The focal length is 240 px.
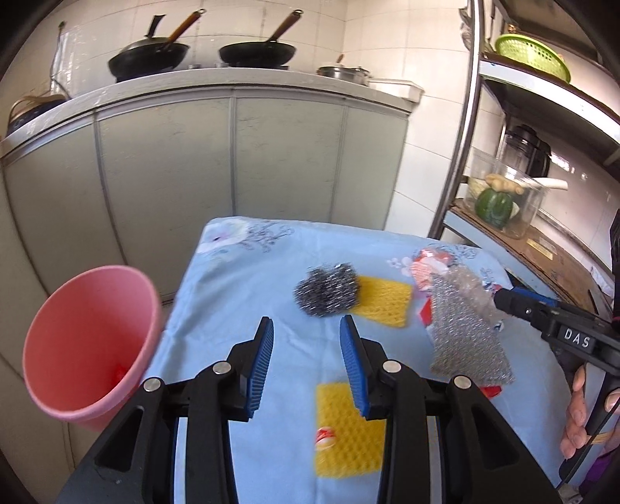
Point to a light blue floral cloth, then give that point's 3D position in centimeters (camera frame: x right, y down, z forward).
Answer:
(240, 279), at (-8.2, 2.1, 28.1)

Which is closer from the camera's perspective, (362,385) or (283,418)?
(362,385)

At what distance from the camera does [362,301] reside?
25.7cm

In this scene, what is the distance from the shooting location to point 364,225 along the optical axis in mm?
1146

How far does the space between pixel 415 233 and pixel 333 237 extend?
34.56 inches

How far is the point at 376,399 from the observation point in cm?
6.6

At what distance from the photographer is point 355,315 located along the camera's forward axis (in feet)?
0.84

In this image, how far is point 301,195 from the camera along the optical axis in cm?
85.4

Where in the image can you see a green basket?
(533, 56)

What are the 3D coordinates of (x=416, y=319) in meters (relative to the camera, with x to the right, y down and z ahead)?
(0.129, 0.068, 0.260)

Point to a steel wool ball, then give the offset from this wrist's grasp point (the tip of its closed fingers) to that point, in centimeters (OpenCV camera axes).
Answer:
[328, 289], offset (2.0, -0.8, 10.5)

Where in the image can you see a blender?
(525,149)

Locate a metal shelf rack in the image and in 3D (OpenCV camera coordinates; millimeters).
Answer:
[465, 116], at (358, -332, 379)

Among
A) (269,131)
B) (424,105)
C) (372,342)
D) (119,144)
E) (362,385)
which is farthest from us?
(424,105)

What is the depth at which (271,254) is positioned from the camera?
12.76 inches

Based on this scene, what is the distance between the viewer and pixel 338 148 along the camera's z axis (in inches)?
31.98

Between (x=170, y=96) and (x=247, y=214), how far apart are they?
46.9 cm

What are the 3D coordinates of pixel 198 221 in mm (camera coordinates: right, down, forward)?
(-349, -132, 697)

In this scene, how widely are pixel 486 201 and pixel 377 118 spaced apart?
0.61 m

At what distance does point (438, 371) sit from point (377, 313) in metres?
0.10

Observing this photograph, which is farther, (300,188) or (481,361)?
(300,188)

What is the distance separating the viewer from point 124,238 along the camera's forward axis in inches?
22.58

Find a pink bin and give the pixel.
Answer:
(89, 341)
